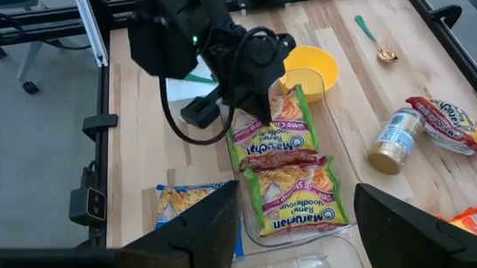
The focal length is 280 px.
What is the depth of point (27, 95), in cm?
156.9
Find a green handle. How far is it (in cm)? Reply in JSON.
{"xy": [358, 18], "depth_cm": 66.9}
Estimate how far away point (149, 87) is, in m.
0.563
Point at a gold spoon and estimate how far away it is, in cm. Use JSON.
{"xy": [386, 55], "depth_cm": 60.3}
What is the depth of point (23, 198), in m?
1.301
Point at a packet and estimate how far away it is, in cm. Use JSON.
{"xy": [457, 133], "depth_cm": 44.2}
